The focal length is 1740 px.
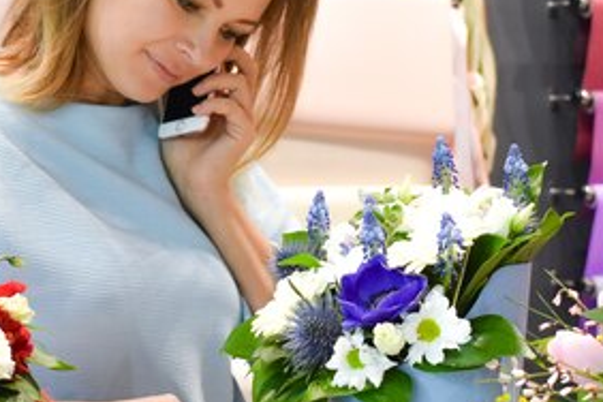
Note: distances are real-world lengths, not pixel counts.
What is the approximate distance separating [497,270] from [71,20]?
38.9 inches

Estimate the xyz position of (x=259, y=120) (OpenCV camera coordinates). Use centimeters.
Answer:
(-6, -12, 266)

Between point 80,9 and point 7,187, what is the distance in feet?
0.94

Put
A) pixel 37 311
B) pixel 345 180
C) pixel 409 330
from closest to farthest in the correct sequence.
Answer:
pixel 409 330 → pixel 37 311 → pixel 345 180

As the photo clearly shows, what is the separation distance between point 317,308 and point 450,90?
205 centimetres

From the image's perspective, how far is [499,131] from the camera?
4.04 meters

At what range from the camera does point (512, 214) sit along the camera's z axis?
5.48 ft

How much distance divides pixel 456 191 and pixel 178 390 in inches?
33.0

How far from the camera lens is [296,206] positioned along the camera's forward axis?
347cm

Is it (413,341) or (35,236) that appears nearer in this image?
(413,341)

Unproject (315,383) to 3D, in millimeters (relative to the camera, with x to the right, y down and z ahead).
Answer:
(13, 176, 1669)

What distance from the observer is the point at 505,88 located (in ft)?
13.3

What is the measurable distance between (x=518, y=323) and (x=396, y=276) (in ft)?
0.49

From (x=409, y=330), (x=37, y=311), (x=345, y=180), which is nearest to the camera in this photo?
(x=409, y=330)

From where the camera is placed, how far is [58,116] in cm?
245

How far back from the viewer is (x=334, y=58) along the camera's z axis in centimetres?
359

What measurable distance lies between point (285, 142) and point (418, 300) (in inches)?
76.2

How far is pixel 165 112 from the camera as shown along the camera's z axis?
8.39 ft

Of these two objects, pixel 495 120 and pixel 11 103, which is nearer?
pixel 11 103

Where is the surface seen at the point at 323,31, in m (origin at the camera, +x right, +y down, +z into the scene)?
(0.05, -0.35, 3.58)

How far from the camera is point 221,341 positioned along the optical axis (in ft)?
8.21

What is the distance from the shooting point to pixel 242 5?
7.87 feet

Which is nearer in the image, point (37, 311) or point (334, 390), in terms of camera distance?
point (334, 390)
